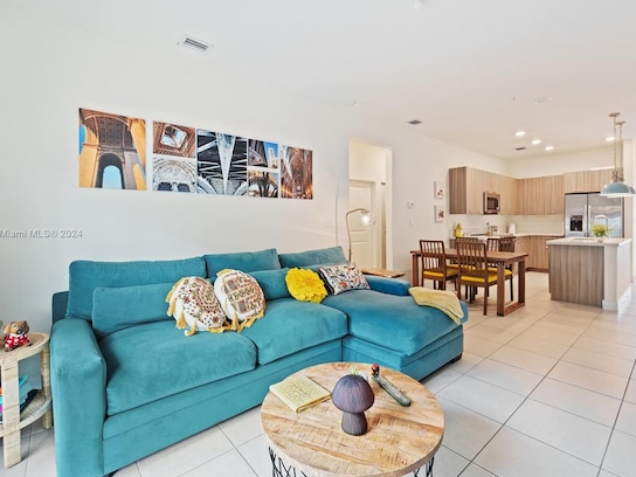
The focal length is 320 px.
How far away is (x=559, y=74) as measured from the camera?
342 cm

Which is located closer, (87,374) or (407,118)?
(87,374)

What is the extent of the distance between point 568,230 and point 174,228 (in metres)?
7.93

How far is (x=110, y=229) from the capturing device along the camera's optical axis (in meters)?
2.55

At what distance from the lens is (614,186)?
474 cm

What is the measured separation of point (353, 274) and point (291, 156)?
1.57 meters

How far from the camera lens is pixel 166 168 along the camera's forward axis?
2809mm

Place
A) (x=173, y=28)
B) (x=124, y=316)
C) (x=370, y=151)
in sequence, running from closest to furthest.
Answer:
(x=124, y=316), (x=173, y=28), (x=370, y=151)

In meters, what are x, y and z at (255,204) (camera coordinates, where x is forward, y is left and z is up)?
(3.44, 0.69, 0.38)

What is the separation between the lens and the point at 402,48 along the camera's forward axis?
9.33ft

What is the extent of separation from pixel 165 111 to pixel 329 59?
1584 millimetres

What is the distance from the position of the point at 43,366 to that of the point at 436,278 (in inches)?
169

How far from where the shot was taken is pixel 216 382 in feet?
6.18

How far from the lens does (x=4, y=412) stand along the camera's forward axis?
1598 mm

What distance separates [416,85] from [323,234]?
80.5 inches

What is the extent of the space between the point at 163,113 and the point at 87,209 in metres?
1.04

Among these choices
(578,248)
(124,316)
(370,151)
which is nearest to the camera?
(124,316)

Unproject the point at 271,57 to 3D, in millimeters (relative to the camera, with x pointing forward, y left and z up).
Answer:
(2958, 439, 1691)

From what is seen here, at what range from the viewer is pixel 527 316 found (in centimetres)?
419

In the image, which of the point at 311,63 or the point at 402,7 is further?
the point at 311,63

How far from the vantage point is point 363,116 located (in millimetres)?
4645

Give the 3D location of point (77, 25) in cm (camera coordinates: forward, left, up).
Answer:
(236, 185, 164)

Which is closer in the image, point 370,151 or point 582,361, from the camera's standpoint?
point 582,361
